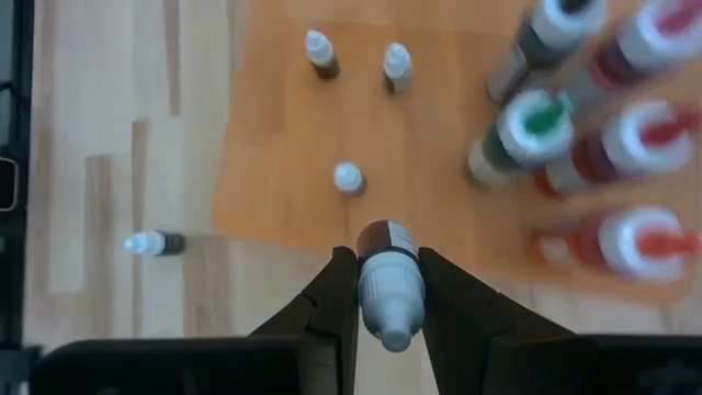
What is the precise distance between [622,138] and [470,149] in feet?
0.334

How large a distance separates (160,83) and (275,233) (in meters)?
0.161

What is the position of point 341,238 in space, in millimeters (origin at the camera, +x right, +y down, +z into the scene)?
(-7, 28, 259)

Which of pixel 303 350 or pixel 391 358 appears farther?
pixel 391 358

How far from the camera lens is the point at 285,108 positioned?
275 mm

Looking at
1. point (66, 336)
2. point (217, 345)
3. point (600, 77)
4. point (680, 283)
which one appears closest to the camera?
point (217, 345)

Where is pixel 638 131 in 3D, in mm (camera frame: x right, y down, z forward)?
(124, -30, 152)

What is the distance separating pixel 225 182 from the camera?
0.276 meters

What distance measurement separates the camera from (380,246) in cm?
9.5

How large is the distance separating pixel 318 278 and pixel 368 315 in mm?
14

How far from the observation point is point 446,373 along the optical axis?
0.077 metres

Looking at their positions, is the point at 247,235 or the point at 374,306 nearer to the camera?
the point at 374,306

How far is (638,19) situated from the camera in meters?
0.162

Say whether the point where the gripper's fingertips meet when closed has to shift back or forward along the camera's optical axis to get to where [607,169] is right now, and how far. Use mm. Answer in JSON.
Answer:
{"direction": "forward", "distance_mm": 61}

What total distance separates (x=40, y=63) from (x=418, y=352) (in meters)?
0.402

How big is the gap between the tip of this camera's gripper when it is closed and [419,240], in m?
0.143

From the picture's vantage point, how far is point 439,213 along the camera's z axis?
249 millimetres

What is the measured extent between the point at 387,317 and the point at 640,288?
239 millimetres

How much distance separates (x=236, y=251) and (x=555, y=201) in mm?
231

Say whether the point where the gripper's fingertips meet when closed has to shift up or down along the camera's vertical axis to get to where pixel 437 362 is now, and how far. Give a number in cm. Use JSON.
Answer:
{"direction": "down", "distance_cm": 2.0}

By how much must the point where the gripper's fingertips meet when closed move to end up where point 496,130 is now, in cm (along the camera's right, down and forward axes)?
(6.4, -5.4, 7.4)

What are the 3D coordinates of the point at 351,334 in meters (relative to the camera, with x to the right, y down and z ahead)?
(0.000, 0.030, 0.078)

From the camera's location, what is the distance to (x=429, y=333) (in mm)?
88

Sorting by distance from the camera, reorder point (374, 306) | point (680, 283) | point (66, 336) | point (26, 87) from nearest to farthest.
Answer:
point (374, 306) → point (680, 283) → point (66, 336) → point (26, 87)

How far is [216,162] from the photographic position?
0.914 ft

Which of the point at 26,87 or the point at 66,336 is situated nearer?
the point at 66,336

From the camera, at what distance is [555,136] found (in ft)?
0.507
